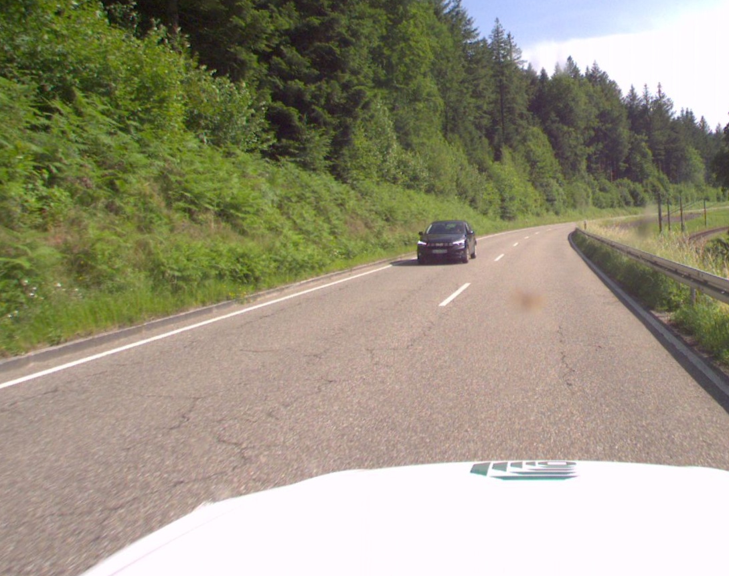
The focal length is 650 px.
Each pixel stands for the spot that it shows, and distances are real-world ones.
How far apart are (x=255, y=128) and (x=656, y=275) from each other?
1436cm

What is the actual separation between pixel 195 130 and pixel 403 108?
45.6m

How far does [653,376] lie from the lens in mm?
5958

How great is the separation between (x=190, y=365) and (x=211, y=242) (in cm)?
647

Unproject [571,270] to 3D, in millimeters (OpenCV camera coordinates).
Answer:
(6035, -425, 18227)

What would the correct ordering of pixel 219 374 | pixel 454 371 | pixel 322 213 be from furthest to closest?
pixel 322 213, pixel 219 374, pixel 454 371

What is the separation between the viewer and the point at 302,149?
1084 inches

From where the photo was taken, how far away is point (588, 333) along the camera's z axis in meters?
8.34

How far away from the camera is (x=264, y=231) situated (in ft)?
57.2

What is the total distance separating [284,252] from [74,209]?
5154 millimetres

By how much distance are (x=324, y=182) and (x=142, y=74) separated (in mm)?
9922

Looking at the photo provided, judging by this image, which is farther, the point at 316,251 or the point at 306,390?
the point at 316,251

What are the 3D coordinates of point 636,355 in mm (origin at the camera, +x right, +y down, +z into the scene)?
(3012, 770, 6844)

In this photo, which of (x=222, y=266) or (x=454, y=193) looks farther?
(x=454, y=193)

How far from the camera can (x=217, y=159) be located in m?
18.3

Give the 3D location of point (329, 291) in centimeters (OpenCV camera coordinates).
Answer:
(-68, 4, 1526)

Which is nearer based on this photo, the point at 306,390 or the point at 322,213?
the point at 306,390

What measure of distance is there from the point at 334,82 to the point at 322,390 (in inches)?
948

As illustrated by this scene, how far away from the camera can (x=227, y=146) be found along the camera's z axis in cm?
2242

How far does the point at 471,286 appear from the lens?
1485 cm

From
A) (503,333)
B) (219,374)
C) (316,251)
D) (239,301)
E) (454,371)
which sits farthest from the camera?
(316,251)

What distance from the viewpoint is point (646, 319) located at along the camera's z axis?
9.17 meters

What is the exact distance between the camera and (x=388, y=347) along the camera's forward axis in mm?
8173
